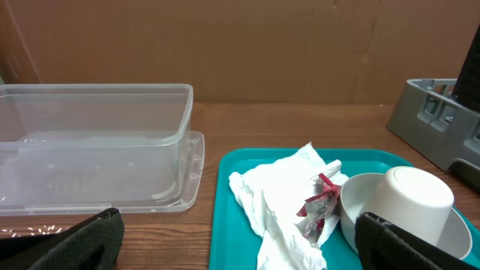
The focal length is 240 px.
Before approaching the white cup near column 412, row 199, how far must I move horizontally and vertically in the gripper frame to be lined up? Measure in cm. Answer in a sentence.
The in-plane displacement from the gripper axis to the white cup near column 412, row 199 amounts to 15.3cm to the right and 7.3cm down.
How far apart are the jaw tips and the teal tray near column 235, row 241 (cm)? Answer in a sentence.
The straight-line distance between the gripper tips and the teal tray near column 235, row 241 is 19.3cm.
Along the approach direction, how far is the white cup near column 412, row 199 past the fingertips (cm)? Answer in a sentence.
The white cup near column 412, row 199 lies ahead of the gripper tips, along the gripper axis, by 9.8cm.
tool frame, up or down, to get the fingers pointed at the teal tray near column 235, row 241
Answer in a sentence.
In gripper coordinates, pointing straight at the teal tray near column 235, row 241 requires the gripper to move down.
